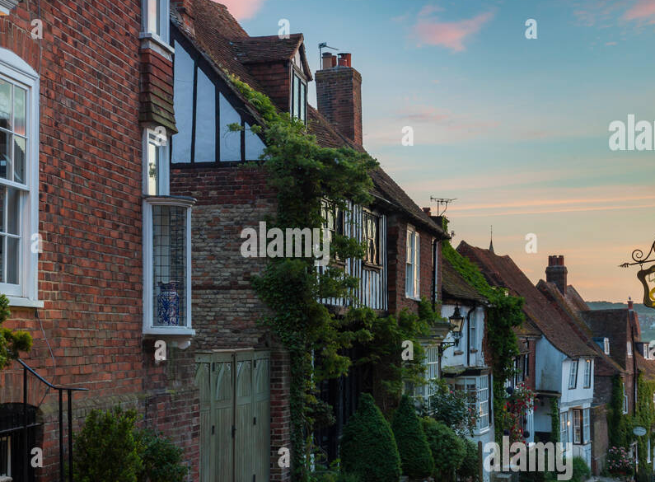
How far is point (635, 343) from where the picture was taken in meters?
54.6

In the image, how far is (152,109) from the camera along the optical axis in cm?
1058

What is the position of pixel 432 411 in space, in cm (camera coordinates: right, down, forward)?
(263, 426, 2354)

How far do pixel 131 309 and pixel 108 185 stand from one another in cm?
137

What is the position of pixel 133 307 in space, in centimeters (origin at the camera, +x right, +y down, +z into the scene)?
(-211, 73, 1017)

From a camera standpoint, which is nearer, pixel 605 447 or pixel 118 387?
pixel 118 387

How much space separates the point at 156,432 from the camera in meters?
10.5

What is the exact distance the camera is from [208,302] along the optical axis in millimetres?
15616

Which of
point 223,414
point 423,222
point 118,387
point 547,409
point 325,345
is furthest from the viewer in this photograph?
point 547,409

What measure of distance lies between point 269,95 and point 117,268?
28.8 ft

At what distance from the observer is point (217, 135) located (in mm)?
15901

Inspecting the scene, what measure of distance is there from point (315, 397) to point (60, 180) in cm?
880

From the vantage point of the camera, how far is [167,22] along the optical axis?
11.1 metres

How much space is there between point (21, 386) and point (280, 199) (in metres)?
7.94

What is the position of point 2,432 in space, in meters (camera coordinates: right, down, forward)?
(-2.71, 1.60, 7.71)

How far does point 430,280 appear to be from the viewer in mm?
25990

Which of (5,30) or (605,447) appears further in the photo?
(605,447)

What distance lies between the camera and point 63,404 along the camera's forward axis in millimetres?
8667

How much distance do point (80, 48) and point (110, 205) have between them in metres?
1.61

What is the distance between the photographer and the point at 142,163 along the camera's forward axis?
34.6 ft

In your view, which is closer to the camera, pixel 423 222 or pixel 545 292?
pixel 423 222

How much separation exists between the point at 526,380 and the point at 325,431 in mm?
21173

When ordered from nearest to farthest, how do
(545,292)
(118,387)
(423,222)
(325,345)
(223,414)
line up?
(118,387) → (223,414) → (325,345) → (423,222) → (545,292)
